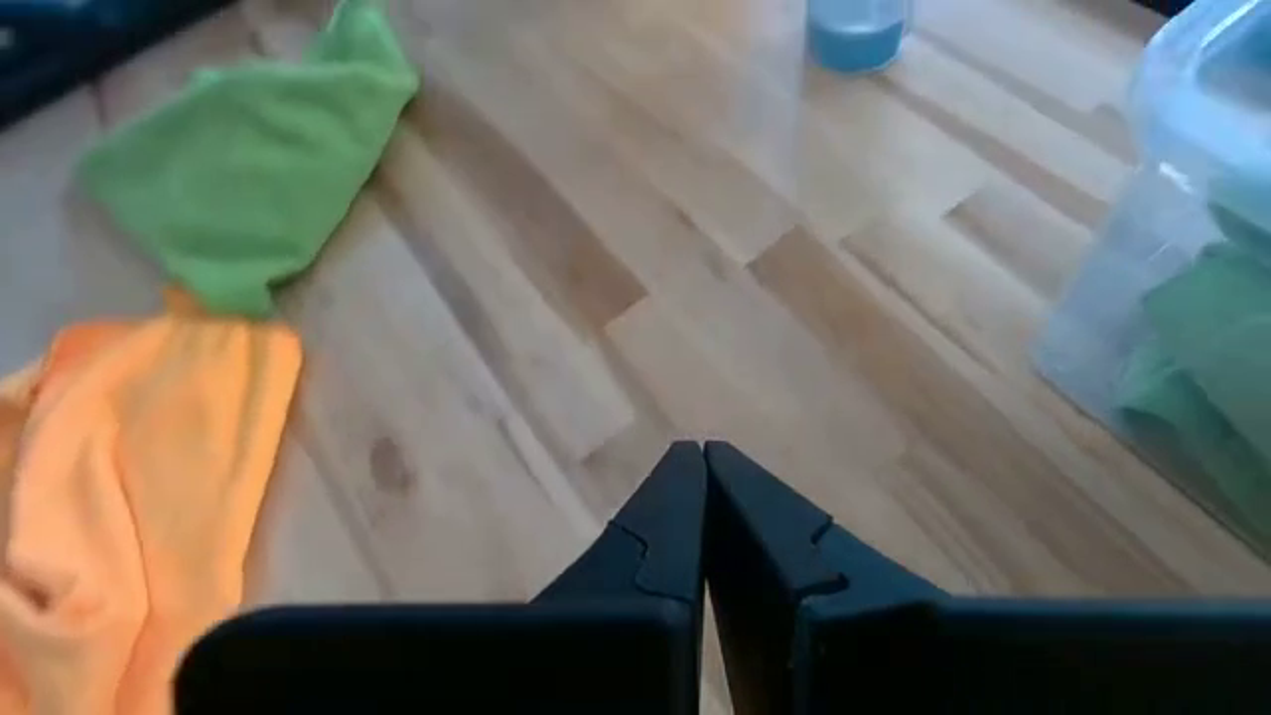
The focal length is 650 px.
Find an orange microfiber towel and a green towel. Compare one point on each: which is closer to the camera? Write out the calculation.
Orange microfiber towel: pixel (143, 418), depth ≈ 33.0 cm
Green towel: pixel (227, 179), depth ≈ 37.1 cm
Depths: 33.0 < 37.1
Answer: orange microfiber towel
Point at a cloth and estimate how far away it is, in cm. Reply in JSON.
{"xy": [1194, 384], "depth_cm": 22.0}
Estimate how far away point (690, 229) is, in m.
0.344
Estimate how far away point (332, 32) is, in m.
0.414
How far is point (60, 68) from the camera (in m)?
0.489
